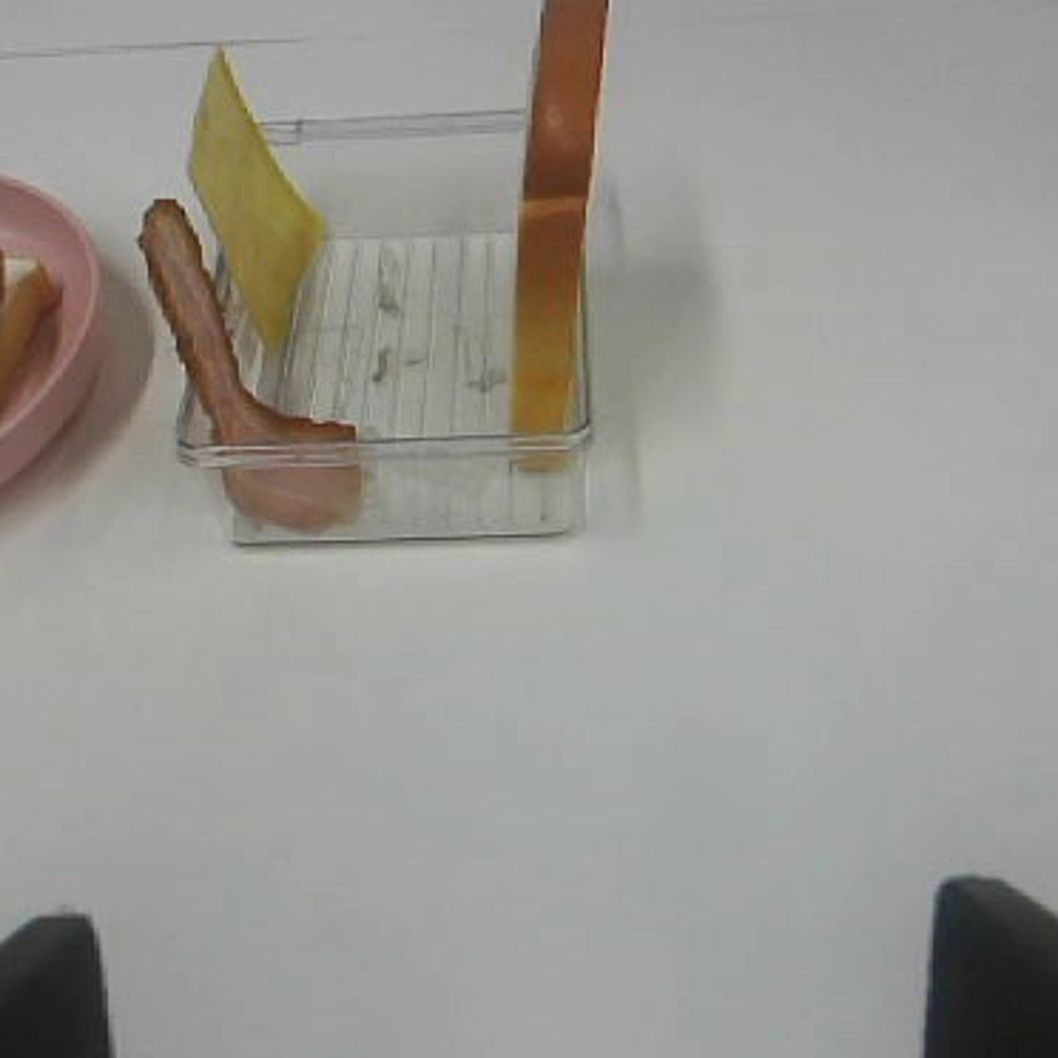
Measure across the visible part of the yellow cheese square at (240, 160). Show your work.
Actual span ≈ 8.9 cm
Edges: (207, 76), (297, 303)
Apparent span = sqrt((297 - 207)^2 + (303 - 76)^2) = 244 px
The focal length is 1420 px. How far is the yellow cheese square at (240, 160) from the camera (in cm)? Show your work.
Depth = focal length * actual span / apparent span = 1420 * 8.9 / 244 = 51.8 cm
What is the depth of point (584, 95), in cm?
41.3
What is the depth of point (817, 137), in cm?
61.3
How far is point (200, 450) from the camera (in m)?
0.445
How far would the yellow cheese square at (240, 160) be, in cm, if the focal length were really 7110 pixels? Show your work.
Depth = focal length * actual span / apparent span = 7110 * 8.9 / 244 = 259.3 cm
